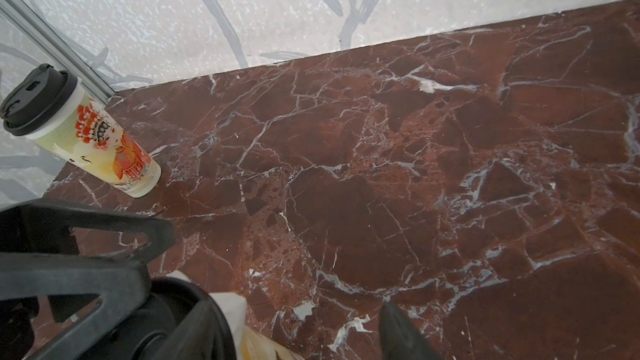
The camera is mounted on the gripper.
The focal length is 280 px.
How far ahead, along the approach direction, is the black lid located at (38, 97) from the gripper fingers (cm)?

22.9 cm forward.

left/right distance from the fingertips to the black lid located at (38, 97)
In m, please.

0.277 m to the left to line up with the black lid located at (38, 97).

